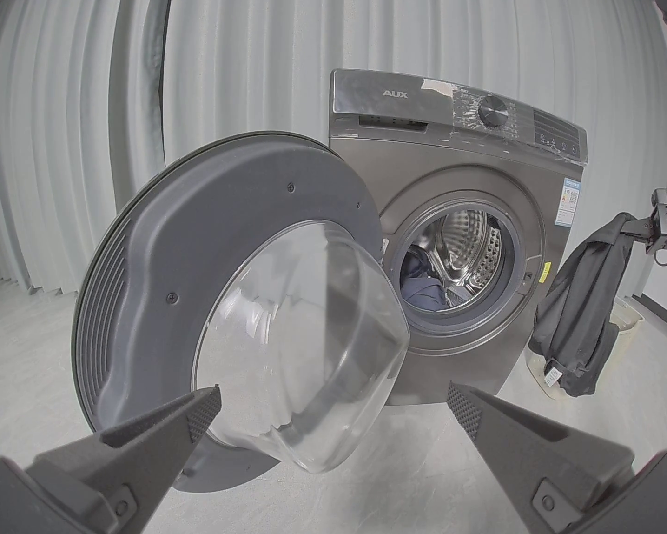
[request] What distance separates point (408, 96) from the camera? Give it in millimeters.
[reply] That's 349 millimeters.
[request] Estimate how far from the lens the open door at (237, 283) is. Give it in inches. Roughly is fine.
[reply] It's about 7 inches away.
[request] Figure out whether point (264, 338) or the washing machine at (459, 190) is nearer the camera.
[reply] Point (264, 338) is closer.
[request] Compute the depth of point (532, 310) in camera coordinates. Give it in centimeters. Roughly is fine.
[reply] The depth is 53 centimeters.
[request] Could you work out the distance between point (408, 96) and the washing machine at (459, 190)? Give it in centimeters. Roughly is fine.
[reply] About 20 centimeters, straight-line.
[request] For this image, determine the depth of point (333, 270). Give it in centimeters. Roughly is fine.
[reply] Its depth is about 25 centimeters.
